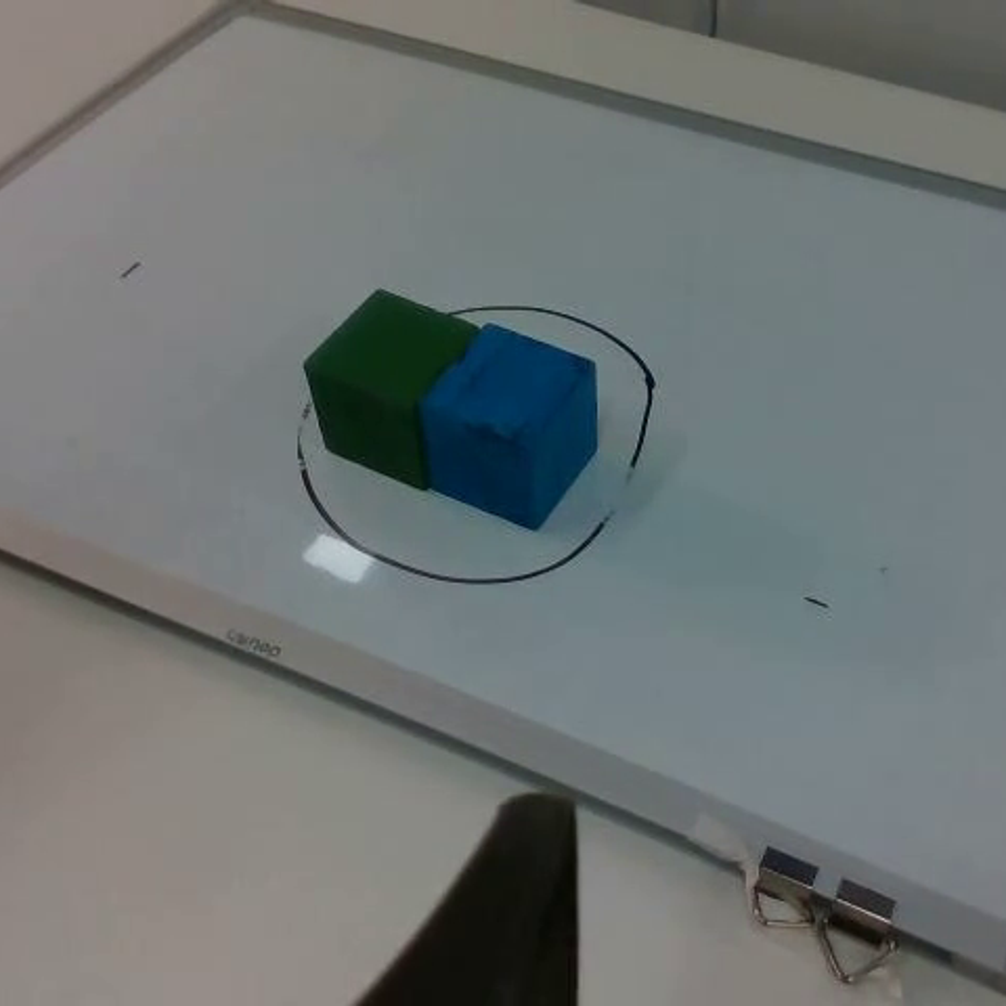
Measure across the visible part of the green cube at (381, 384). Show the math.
Actual size ≈ 6.8 cm
Endpoints: (353, 460), (412, 301)
Size in the image = √((412 - 353)² + (460 - 301)²) = 170 px
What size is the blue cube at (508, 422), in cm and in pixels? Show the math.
Actual size ≈ 6.7 cm
Endpoints: (476, 505), (540, 343)
Size in the image = √((540 - 476)² + (505 - 343)²) = 174 px
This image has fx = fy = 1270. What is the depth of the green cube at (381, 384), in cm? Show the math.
Distance from the camera = focal length × actual size / size in the image = 1270 × 6.8 / 170 = 50.8 cm
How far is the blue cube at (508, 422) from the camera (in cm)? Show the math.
Distance from the camera = focal length × actual size / size in the image = 1270 × 6.7 / 174 = 48.9 cm
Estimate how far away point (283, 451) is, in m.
0.527
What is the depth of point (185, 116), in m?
0.688
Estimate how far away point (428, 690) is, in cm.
45.3
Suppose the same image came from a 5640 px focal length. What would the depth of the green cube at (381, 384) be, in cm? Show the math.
Distance from the camera = focal length × actual size / size in the image = 5640 × 6.8 / 170 = 225.6 cm
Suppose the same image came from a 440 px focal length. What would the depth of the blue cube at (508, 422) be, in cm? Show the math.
Distance from the camera = focal length × actual size / size in the image = 440 × 6.7 / 174 = 16.9 cm
